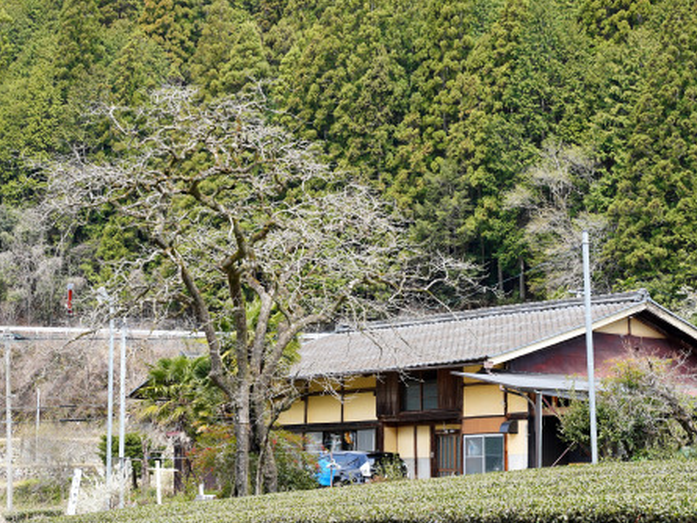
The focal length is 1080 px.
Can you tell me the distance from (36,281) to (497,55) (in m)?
25.2

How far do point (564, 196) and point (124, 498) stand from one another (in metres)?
22.4

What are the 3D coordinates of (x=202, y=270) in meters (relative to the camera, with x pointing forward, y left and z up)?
(20.64, 2.81, -0.17)

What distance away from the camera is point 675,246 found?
3808 centimetres

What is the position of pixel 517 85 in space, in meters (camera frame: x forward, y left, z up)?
(44.92, -6.95, 7.26)

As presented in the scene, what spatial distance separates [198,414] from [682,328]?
11.9 m

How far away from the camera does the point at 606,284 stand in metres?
38.8

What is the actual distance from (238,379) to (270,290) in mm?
2175

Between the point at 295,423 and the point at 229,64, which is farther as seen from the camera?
the point at 229,64

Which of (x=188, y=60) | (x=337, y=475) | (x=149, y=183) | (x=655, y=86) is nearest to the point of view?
(x=149, y=183)

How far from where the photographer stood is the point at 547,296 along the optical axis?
40.2 meters

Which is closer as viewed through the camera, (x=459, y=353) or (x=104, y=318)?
(x=104, y=318)

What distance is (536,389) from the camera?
21.9m

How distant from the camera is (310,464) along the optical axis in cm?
2283

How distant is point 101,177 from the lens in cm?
1885

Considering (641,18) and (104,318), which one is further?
(641,18)

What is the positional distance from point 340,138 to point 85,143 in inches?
513

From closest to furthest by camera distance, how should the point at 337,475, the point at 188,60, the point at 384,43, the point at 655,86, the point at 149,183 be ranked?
the point at 149,183 < the point at 337,475 < the point at 655,86 < the point at 384,43 < the point at 188,60

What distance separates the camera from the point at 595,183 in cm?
4103

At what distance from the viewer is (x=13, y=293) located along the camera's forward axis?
52.5 meters

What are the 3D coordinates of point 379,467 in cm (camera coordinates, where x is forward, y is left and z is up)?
(2577, -74, -492)

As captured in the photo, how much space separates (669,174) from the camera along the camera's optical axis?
1539 inches

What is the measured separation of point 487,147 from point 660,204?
26.6ft
